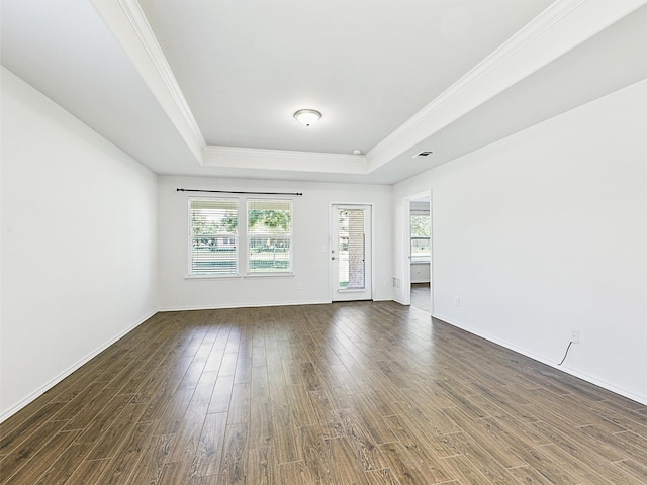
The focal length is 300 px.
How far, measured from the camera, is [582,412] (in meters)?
2.22

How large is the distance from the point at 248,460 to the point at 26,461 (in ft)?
4.14

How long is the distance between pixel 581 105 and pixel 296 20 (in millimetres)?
2655

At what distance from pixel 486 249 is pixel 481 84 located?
2.08 m

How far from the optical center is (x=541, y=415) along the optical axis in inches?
86.1

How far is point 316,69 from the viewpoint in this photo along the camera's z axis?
8.93 feet

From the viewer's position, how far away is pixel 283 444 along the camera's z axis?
6.19 ft

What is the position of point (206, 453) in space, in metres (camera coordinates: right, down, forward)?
(-0.69, 1.25, 1.79)

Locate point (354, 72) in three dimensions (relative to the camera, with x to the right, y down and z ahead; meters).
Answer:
(0.28, -1.56, 2.77)

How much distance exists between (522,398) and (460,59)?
2.84m

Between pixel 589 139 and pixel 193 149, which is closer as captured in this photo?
pixel 589 139

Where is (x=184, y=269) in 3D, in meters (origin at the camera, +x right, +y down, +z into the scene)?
(-2.57, 0.50, 5.59)

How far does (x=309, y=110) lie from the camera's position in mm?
3529

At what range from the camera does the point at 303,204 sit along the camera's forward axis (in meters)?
6.09

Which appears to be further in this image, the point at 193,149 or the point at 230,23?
the point at 193,149

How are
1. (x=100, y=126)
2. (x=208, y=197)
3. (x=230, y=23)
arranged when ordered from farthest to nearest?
(x=208, y=197) > (x=100, y=126) > (x=230, y=23)

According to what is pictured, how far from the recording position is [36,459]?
1.75 metres

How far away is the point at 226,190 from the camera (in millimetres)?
5738

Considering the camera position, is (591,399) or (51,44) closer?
(51,44)

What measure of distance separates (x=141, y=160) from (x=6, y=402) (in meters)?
3.40

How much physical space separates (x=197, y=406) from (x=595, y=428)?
9.23 ft

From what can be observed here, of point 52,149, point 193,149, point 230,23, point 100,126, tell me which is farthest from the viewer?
point 193,149

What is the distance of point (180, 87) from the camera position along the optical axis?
3.02 meters
